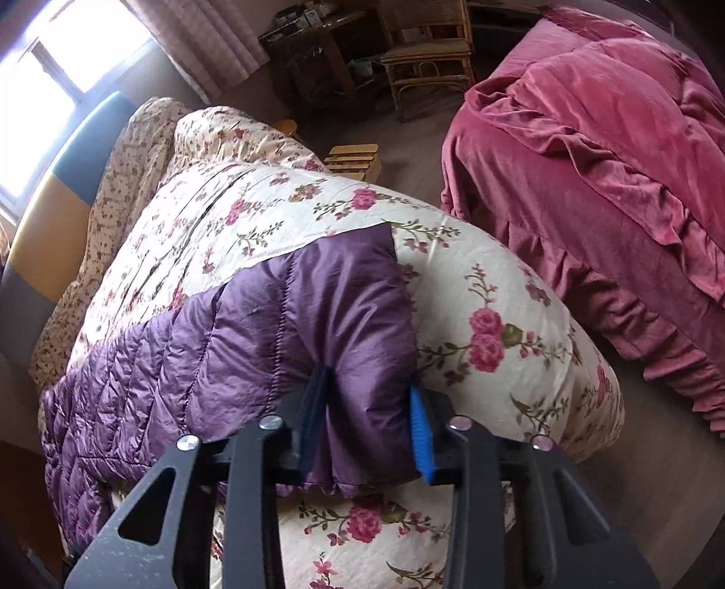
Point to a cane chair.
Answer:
(425,54)

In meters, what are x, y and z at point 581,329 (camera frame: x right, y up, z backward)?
(0.155, -0.018, -0.152)

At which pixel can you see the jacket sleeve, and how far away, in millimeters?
(318, 317), 130 millimeters

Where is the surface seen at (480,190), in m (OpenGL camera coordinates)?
(0.173, 0.166, -0.358)

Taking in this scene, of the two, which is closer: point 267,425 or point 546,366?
point 267,425

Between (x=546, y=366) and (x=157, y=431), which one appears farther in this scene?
(x=157, y=431)

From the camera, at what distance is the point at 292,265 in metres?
0.15

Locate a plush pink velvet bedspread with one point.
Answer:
(612, 149)

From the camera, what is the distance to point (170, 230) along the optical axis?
0.28 metres

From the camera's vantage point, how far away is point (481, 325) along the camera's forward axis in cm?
13.3

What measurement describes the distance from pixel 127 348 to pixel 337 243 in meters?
0.24

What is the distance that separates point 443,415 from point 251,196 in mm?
246

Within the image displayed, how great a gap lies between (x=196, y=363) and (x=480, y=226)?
430 millimetres

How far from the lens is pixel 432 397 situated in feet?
0.31

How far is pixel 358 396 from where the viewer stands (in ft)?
0.34

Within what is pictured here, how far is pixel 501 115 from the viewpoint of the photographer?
26.5cm

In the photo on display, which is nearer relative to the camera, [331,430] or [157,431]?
[331,430]

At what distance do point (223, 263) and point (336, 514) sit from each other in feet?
0.66

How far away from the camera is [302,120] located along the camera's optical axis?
1307 mm

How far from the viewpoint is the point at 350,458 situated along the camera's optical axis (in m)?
0.10
